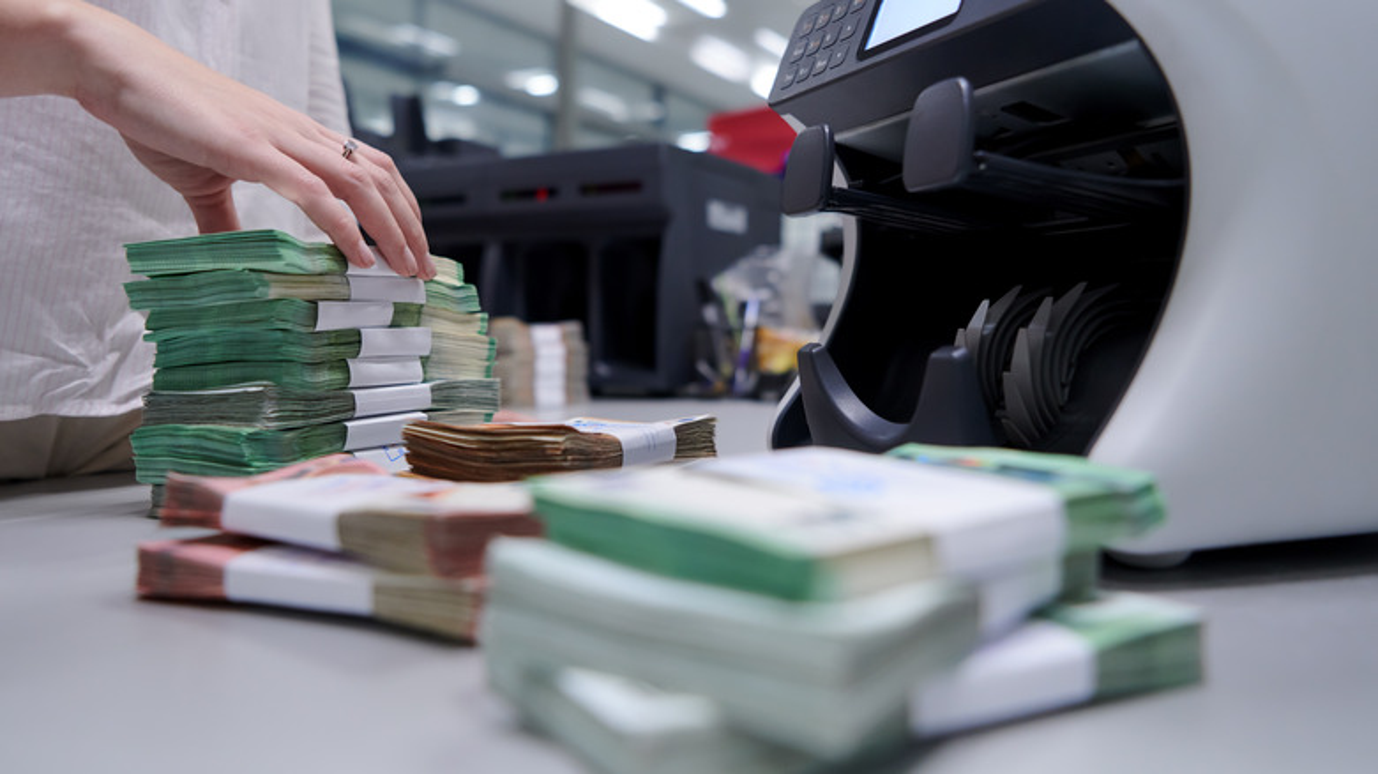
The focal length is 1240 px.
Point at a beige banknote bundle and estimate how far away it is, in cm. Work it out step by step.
Location: (552, 447)
Edge pixels: (407, 455), (714, 437)
Apparent size = sqrt((714 - 407)**2 + (455 - 437)**2) = 308 px
True size ~ 13.9 cm
Distance from the camera = focal length * true size / apparent size = 1240 * 13.9 / 308 = 56.0 cm
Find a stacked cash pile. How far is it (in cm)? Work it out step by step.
Location: (336, 543)
Edge pixels: (145, 543), (537, 532)
Apparent size = sqrt((537 - 145)**2 + (543 - 532)**2) = 392 px
True size ~ 13.5 cm
Distance from the camera = focal length * true size / apparent size = 1240 * 13.5 / 392 = 42.7 cm
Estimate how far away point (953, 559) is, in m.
0.31
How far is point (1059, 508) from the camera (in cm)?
33.8
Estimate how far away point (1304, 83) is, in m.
0.47
